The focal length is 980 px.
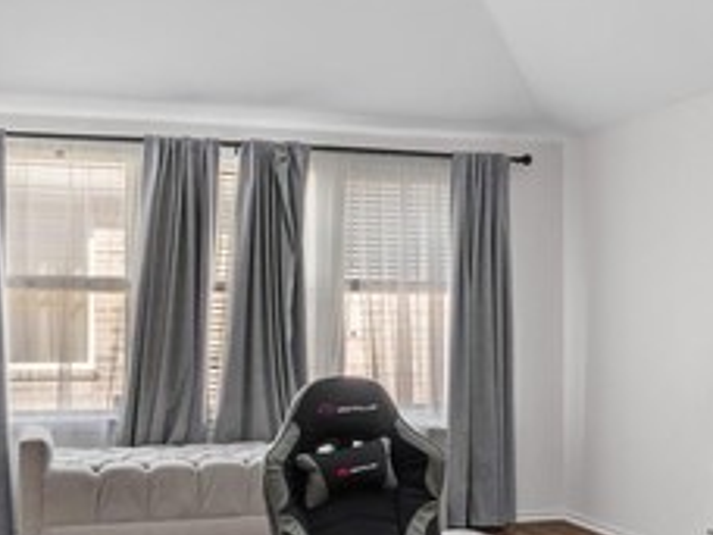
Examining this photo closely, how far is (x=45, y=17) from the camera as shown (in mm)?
4843

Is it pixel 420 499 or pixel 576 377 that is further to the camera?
pixel 576 377

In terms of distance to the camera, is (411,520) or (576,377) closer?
(411,520)

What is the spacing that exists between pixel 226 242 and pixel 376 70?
1323mm

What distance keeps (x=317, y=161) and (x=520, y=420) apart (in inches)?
82.5

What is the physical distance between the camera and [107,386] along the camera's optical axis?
562cm

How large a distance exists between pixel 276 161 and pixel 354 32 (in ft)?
3.07

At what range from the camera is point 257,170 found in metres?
5.78

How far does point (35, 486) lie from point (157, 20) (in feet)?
7.79

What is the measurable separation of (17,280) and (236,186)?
53.7 inches

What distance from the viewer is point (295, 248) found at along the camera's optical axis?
5780mm

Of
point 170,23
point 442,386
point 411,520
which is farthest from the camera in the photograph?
point 442,386

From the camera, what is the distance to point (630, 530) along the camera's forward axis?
223 inches

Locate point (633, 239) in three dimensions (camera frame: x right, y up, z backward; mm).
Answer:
(1610, 147, -5858)

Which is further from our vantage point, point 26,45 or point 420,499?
point 26,45

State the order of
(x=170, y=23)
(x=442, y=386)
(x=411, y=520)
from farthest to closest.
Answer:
1. (x=442, y=386)
2. (x=170, y=23)
3. (x=411, y=520)

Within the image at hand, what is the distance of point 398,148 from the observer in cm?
616

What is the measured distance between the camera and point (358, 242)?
606 centimetres

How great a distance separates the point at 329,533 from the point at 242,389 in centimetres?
277

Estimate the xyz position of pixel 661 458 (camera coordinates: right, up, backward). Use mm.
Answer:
(1686, -1071, -5455)

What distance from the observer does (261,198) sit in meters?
5.76

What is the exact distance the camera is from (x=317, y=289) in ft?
19.5

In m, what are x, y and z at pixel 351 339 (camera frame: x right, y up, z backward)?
(-0.04, -0.45, -6.01)
